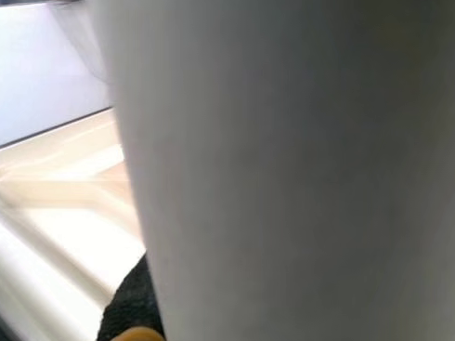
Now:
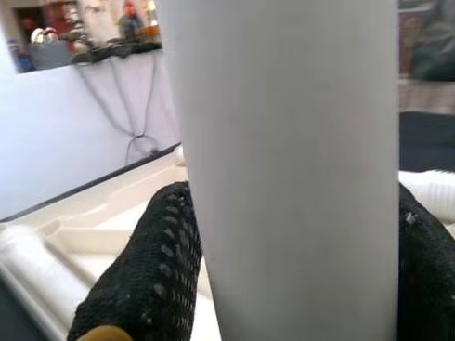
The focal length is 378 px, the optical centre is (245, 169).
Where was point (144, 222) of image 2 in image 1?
on the gripper
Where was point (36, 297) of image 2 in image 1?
out of view
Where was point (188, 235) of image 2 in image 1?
on the gripper
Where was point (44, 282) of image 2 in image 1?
out of view
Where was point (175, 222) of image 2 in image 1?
on the gripper
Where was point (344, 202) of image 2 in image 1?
out of view
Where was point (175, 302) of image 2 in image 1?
on the gripper
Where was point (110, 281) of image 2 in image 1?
on the gripper
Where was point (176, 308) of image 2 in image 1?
on the gripper
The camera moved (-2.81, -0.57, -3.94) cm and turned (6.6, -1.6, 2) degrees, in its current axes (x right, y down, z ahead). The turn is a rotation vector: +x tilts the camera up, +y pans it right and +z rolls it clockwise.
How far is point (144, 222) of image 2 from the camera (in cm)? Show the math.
Match in image 1: it moves with the camera, so can't triangulate
Depth ≈ 7.3 cm
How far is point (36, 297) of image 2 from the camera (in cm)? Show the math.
Match in image 1: out of view, so can't triangulate
Depth ≈ 31.1 cm
